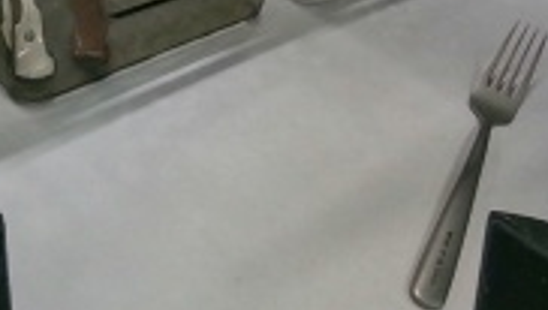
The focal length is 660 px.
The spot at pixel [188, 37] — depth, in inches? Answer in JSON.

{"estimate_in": 12.2}

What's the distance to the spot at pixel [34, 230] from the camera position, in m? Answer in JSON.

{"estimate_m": 0.214}

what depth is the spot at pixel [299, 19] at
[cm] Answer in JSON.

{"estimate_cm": 36.4}

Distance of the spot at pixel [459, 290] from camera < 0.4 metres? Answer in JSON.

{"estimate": true}

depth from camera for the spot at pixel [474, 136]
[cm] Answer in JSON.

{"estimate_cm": 32.5}

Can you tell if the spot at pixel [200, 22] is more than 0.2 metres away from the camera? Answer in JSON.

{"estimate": true}

